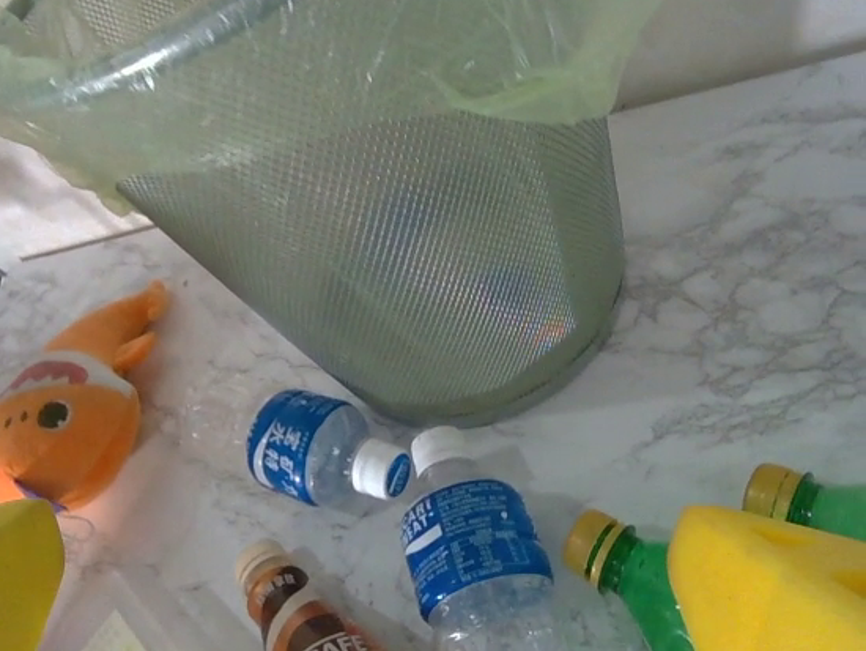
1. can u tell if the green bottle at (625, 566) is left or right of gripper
right
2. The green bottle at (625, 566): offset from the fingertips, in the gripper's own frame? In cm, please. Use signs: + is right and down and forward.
[10.9, 14.0, 12.0]
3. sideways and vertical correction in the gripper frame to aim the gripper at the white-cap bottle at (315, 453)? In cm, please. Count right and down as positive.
[-2.8, 14.9]
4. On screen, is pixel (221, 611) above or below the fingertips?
Below.
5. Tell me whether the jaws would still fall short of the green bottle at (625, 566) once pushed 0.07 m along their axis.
Yes.
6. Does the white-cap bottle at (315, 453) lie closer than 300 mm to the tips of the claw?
Yes.
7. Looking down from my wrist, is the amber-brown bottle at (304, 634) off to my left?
Yes.
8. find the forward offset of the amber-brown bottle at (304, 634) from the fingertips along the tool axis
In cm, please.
12.8
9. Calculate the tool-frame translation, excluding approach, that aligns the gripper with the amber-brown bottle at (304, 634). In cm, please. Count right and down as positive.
[-2.9, 19.4]
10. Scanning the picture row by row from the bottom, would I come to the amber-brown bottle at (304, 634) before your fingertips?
Yes.
